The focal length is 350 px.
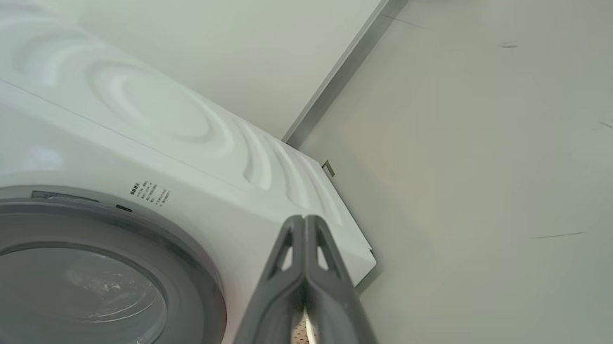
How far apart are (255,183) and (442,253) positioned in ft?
1.147

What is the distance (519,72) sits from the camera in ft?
2.070

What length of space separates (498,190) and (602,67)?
0.701ft

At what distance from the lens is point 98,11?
910 mm

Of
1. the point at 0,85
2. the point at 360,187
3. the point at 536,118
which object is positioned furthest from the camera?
the point at 360,187

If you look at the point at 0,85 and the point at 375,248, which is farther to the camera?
the point at 375,248

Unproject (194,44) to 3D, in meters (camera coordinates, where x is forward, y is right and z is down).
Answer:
(0.997, -0.312, -0.349)

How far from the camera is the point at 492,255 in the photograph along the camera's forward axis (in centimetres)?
50.5

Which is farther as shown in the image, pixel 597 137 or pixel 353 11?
pixel 353 11

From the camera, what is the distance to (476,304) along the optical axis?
1.594 feet

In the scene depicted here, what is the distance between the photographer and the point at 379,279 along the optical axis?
66.0 centimetres

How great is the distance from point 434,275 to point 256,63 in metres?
0.778

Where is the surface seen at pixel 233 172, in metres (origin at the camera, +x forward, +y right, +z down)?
(0.616, -0.132, 0.001)

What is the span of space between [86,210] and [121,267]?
0.147m

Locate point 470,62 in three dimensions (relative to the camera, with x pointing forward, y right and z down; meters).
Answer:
(0.744, 0.330, -0.218)

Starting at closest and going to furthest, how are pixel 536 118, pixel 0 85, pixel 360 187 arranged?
pixel 0 85
pixel 536 118
pixel 360 187

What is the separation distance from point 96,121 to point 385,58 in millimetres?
814

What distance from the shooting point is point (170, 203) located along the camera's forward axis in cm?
48.6

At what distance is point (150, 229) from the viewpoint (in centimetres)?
45.9

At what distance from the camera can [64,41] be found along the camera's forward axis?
0.645 meters

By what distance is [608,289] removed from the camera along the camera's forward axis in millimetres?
373

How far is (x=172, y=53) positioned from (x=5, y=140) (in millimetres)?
662
